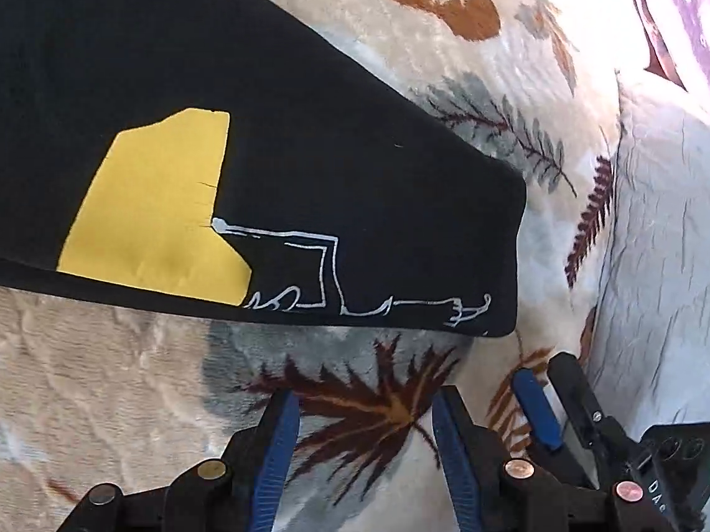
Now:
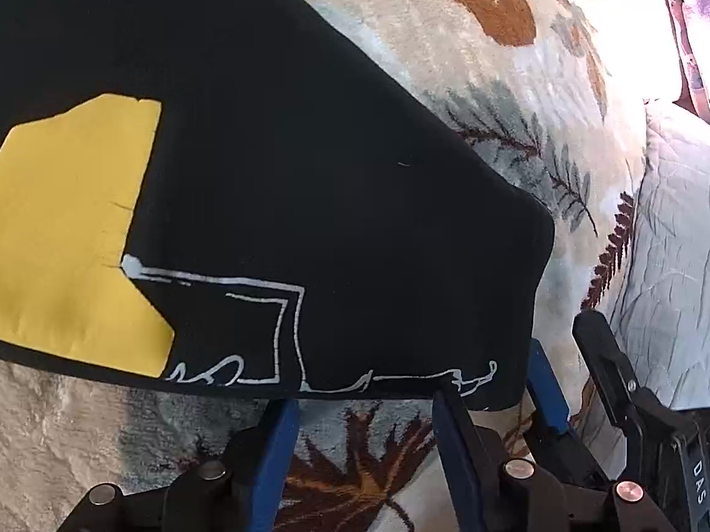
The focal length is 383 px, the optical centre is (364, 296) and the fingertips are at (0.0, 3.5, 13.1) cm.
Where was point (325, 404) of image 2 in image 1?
[359, 332]
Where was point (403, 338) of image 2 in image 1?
[409, 275]
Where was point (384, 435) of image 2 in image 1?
[406, 363]
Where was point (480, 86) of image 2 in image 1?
[454, 78]
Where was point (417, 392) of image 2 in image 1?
[428, 320]
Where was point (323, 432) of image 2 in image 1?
[359, 358]
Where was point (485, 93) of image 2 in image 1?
[459, 83]
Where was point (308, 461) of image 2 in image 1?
[348, 383]
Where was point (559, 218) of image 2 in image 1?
[535, 181]
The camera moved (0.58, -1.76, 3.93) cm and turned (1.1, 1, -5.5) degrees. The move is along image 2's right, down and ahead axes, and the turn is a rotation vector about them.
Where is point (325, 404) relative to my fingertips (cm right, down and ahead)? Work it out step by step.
Match in image 1: (359, 332)
Lens distortion: small
Corrected for the turn = (359, 332) rotated by (-1.1, -1, 5.5) degrees = (349, 338)
Disparity in y = 338 − 404 = -66 px
Pixels from centre = 338 − 296 = 42 px
Depth = (focal length × move down − pixels from centre × move ahead) / disparity = (383 × (-1.76) − 42 × 3.93) / (-66) = (-674.08 − 165.06) / (-66) = -839.14 / (-66) = 12.7 cm
Right of the camera ≈ -1.4 cm
Down from the camera ≈ 3.7 cm
From the fingertips = (right, down, depth) − fingertips = (-1.4, 3.7, 12.7) − (0.0, 3.5, 13.1) = (-1.4, 0.2, -0.4) cm
Is that point where the fingertips would close? yes
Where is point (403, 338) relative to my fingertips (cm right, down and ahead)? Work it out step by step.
Match in image 1: (409, 275)
Lens distortion: small
Corrected for the turn = (409, 275) rotated by (-1.1, -1, 5.5) degrees = (404, 286)
Disparity in y = 286 − 338 = -52 px
Pixels from centre = 286 − 296 = -10 px
Depth = (focal length × move down − pixels from centre × move ahead) / disparity = (383 × (-1.76) − (-10) × 3.93) / (-52) = (-674.08 − (-39.3)) / (-52) = -634.78 / (-52) = 12.2 cm
Right of the camera = (x − centre x) × depth / focal length = (403 − 364) × 12.2 / 383 = 1.2 cm
Down from the camera = (y − centre y) × depth / focal length = (338 − 296) × 12.2 / 383 = 1.3 cm
From the fingertips = (right, down, depth) − fingertips = (1.2, 1.3, 12.2) − (0.0, 3.5, 13.1) = (1.2, -2.2, -0.9) cm
Is that point where the fingertips would close? no
